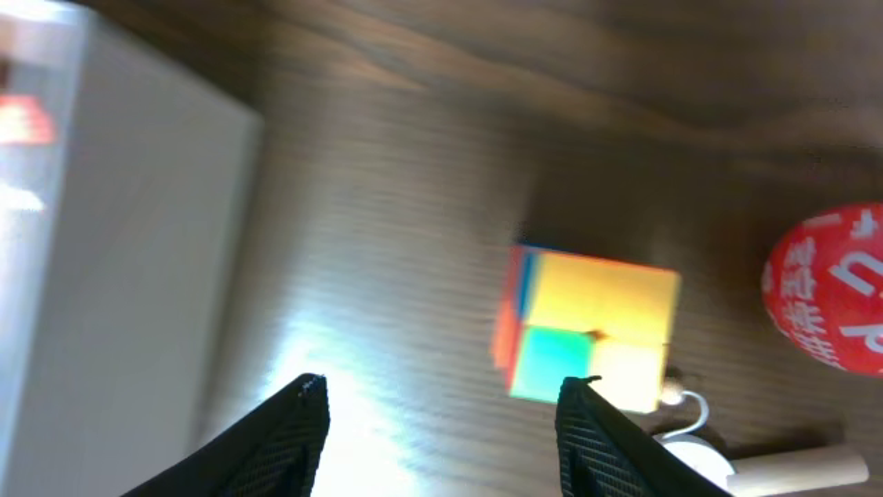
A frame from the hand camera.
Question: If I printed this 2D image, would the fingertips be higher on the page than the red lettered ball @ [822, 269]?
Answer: no

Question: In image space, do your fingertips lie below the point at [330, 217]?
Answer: yes

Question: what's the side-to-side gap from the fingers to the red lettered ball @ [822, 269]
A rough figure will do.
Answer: 134 millimetres right

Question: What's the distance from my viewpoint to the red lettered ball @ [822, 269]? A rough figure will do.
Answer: roughly 154 millimetres

